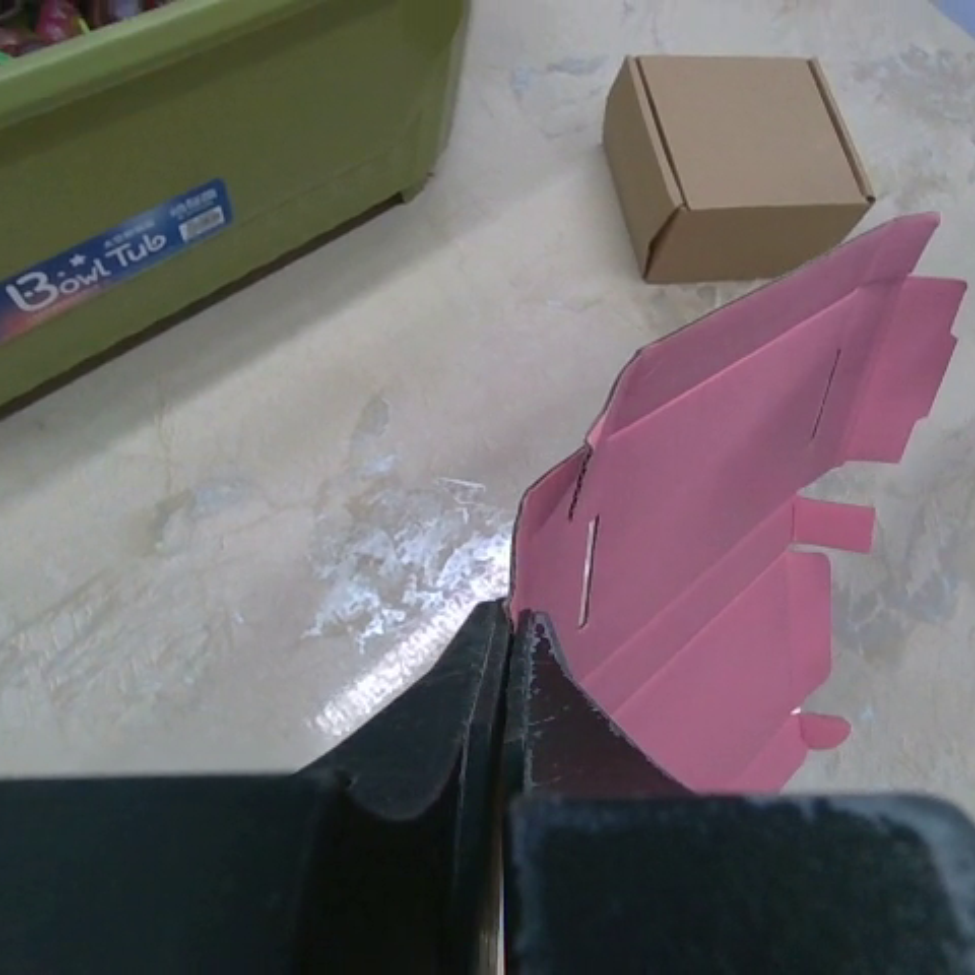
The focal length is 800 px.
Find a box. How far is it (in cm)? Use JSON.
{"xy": [740, 181], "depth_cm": 39.3}
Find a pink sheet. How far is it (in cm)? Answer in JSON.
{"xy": [632, 527], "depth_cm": 19.3}
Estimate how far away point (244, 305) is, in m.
0.382
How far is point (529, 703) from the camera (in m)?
0.095
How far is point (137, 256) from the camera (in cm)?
30.0
